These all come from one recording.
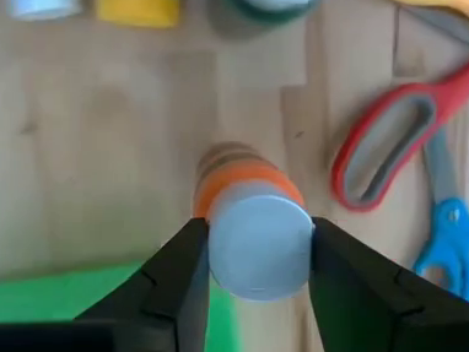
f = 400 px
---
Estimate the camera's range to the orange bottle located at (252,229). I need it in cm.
9.5 cm

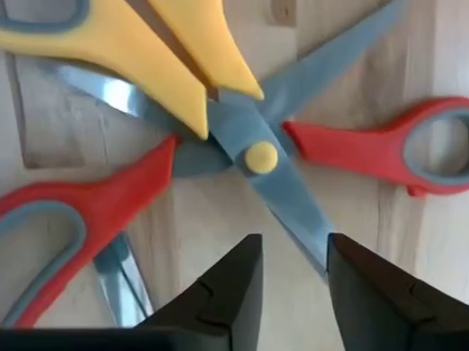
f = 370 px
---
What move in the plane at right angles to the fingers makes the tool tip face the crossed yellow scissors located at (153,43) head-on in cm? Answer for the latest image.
left 4.2 cm, up 5.9 cm

